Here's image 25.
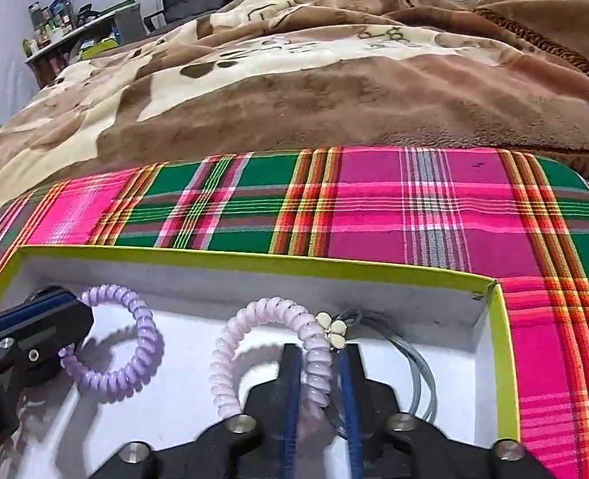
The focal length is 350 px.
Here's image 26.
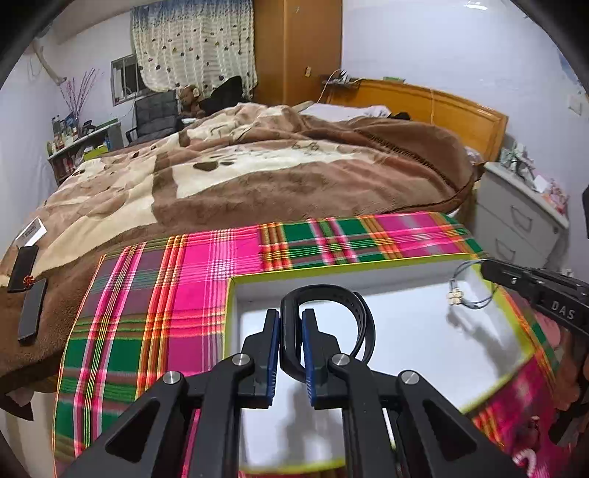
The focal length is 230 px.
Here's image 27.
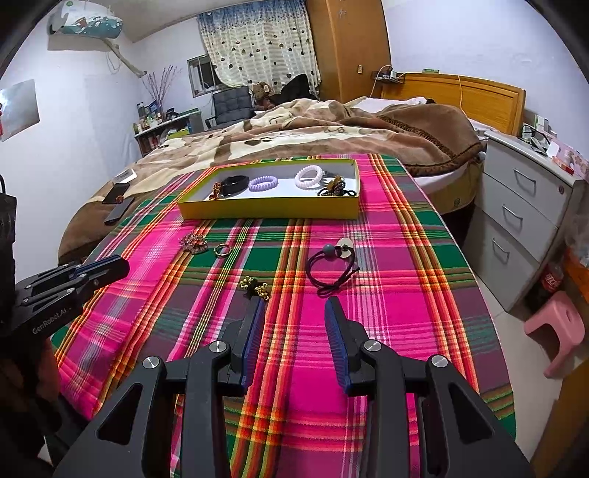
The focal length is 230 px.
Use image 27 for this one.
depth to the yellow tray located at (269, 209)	12.0 inches.
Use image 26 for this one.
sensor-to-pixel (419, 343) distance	6.8 inches.
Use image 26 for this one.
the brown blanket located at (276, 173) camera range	22.4 inches.
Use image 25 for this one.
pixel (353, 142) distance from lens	14.1 inches.
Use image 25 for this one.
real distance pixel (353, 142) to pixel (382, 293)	10.3 inches.
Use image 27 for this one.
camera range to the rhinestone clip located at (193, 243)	11.4 inches.
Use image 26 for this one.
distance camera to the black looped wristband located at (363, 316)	5.1 inches.
